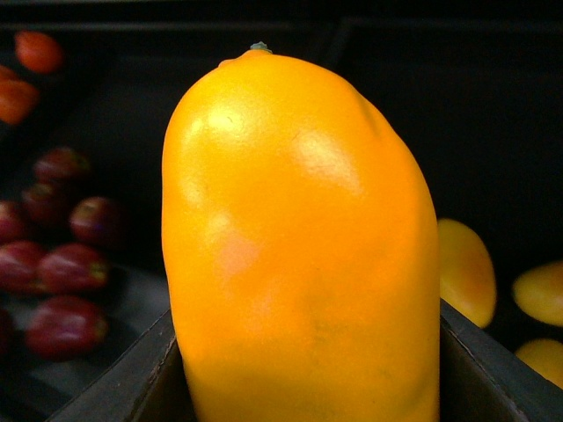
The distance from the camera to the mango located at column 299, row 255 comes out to six centimetres.
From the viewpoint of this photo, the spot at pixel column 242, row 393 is six centimetres away.
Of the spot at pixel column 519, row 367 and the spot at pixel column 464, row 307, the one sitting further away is the spot at pixel column 464, row 307.
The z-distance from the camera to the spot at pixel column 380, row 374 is six centimetres.
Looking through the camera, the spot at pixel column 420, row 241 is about seven centimetres away.
